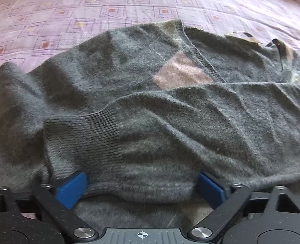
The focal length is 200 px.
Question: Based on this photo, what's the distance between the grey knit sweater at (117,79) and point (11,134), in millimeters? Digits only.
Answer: 116

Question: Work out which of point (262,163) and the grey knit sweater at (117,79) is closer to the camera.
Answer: point (262,163)

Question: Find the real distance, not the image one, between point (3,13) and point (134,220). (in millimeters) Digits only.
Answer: 438

